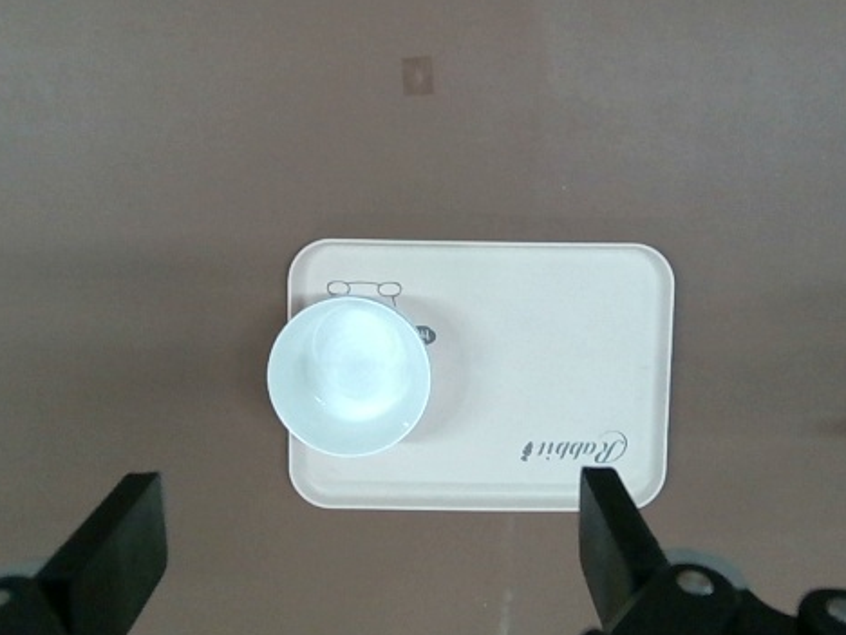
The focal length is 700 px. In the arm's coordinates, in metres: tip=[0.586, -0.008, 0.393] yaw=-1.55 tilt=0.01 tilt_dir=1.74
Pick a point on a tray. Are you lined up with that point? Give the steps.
Tray: at (548, 335)
Going straight down, the gripper lands at: (413, 251)
Gap right in the picture ≈ 0.107 m
Gap up in the picture ≈ -0.071 m
Picture right, in the arm's axes = (cos(yaw), sin(yaw)) = (cos(-1.55), sin(-1.55)) = (0.021, -1.000)
Picture up, in the arm's axes = (-sin(yaw), cos(yaw)) = (1.000, 0.021)
Move = gap right · picture right + gap up · picture up = 0.107 · (0.021, -1.000) + (-0.071) · (1.000, 0.021) = (-0.069, -0.108) m
New position = tip + move = (0.586, -0.008) + (-0.069, -0.108) = (0.517, -0.116) m
Length of the move = √((-0.069)² + (-0.108)²) = 0.128 m
Lined up (within 0.02 m)? 0.128 ≥ 0.02, so no
